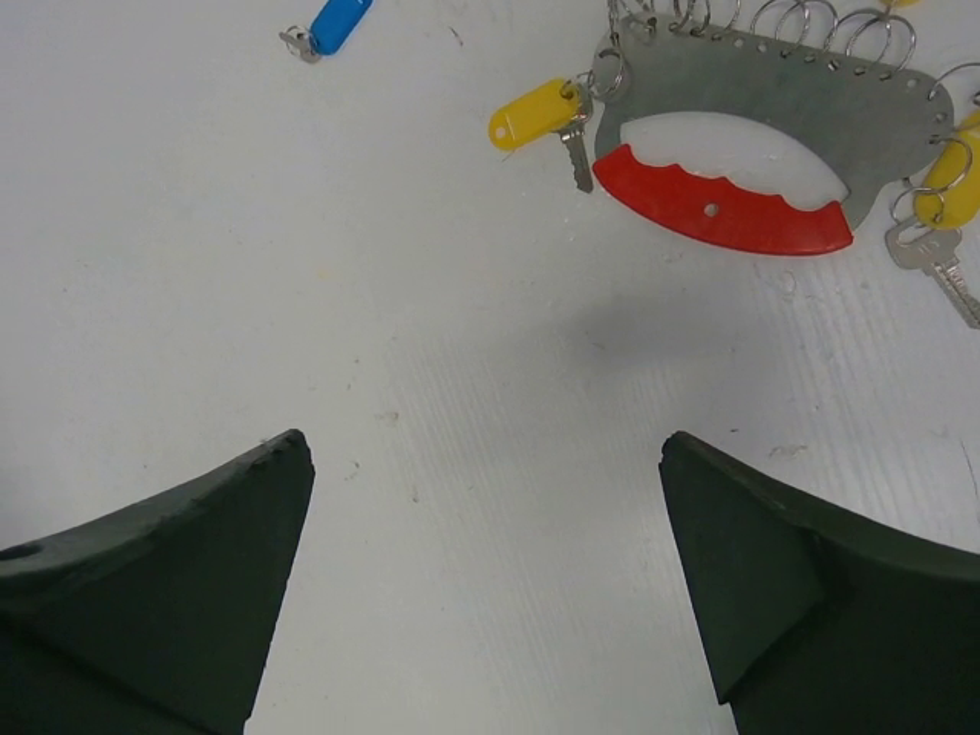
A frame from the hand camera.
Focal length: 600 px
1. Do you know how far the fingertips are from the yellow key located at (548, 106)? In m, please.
0.205m
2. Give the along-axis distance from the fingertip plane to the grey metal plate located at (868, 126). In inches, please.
6.0in
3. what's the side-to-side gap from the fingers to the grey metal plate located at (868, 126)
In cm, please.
right 15.7cm
